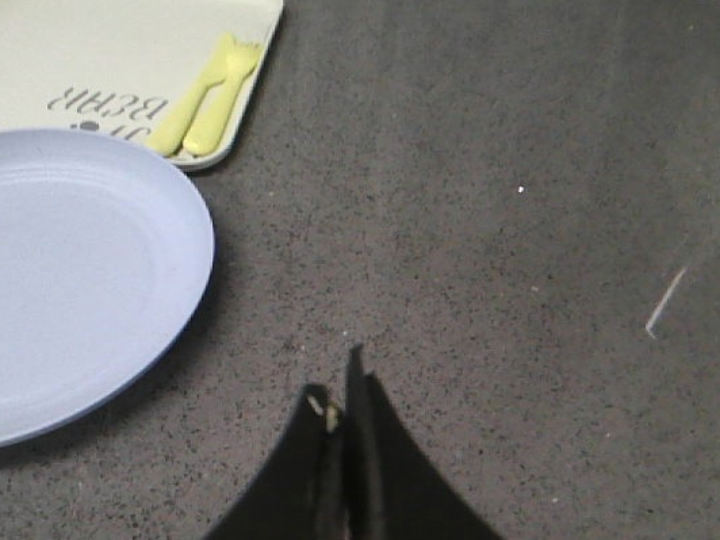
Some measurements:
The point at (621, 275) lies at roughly 42.5 cm from the camera.
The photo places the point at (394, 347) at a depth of 37.3 cm.
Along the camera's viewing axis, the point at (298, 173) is 46.1 cm out.
